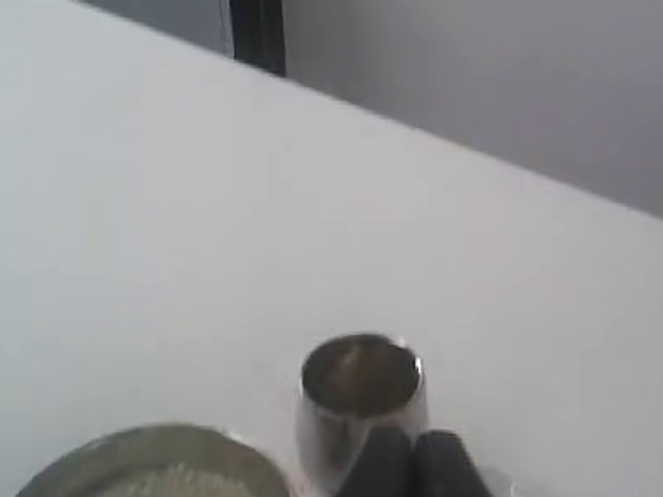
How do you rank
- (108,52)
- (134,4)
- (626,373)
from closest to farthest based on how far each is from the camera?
(626,373) → (108,52) → (134,4)

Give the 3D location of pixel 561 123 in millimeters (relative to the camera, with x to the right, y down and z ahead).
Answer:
(287, -156, 1033)

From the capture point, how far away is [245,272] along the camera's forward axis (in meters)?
0.685

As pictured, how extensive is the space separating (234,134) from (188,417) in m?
0.404

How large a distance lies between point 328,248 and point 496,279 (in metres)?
0.144

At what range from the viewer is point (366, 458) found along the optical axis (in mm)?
96

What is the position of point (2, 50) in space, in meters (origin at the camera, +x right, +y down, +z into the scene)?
(-0.397, -0.241, 1.084)

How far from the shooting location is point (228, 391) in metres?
0.574

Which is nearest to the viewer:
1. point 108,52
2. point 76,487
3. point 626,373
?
point 76,487

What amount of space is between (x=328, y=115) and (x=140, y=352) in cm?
40.1

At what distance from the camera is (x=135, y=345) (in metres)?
0.616

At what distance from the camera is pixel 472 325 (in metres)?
0.617

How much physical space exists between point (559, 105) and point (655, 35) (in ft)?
0.475

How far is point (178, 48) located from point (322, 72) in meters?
0.229

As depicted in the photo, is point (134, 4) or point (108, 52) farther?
point (134, 4)

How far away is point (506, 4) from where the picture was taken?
3.324ft

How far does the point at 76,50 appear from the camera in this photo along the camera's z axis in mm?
1080

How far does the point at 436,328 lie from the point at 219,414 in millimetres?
168

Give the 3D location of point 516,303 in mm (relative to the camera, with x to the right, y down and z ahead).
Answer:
(142, 42, 636)

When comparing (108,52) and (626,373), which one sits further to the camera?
(108,52)

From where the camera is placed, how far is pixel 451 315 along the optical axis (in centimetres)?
62.8

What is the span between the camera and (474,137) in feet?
3.682
